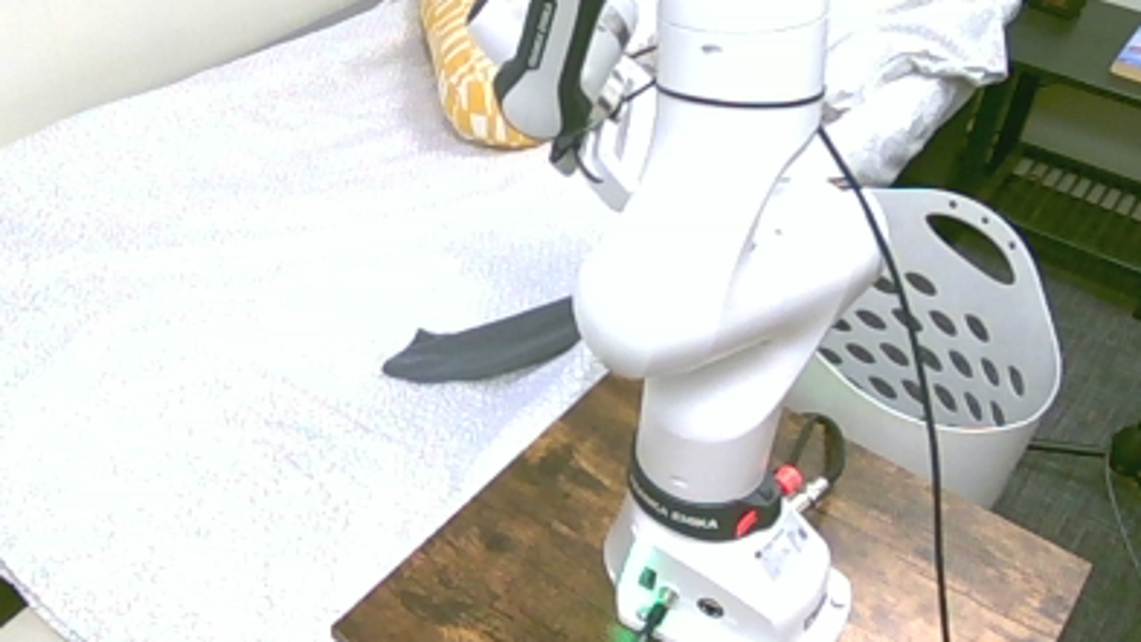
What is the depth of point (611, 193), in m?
1.210
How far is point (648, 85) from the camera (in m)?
1.319
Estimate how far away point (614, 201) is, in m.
1.218
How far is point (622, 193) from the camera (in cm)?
120.7
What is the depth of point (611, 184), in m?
1.203
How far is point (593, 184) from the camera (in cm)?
121.0
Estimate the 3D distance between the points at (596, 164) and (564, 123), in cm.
12.4
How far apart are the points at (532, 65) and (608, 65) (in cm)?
10.0
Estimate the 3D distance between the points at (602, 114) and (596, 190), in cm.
8.0
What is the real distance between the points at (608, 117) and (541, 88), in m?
0.194
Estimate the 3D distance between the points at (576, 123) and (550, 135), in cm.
2.9
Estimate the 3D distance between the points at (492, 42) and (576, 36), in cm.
20.2
